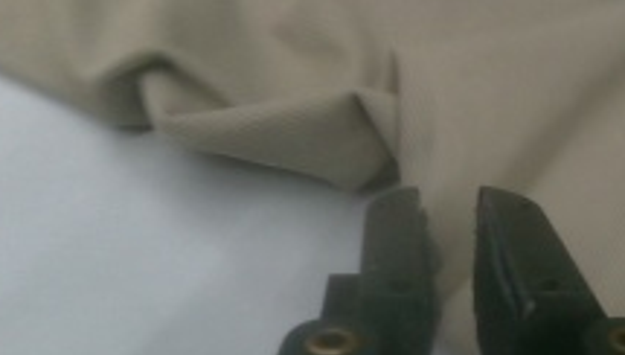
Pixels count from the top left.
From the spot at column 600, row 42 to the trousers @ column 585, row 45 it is 0.4 centimeters.
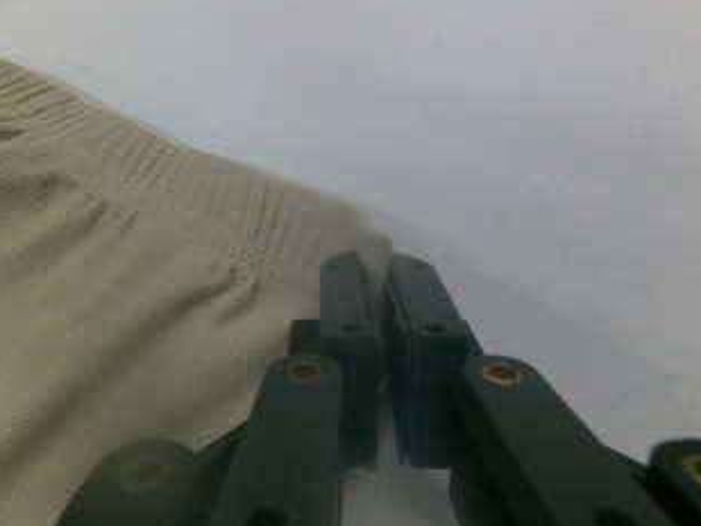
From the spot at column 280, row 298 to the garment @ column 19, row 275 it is 6.8 centimeters.
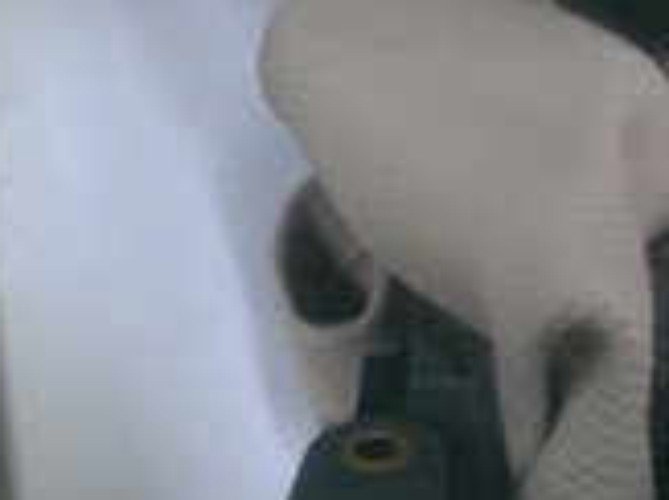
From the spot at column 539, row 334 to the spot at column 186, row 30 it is 9.0 centimeters.
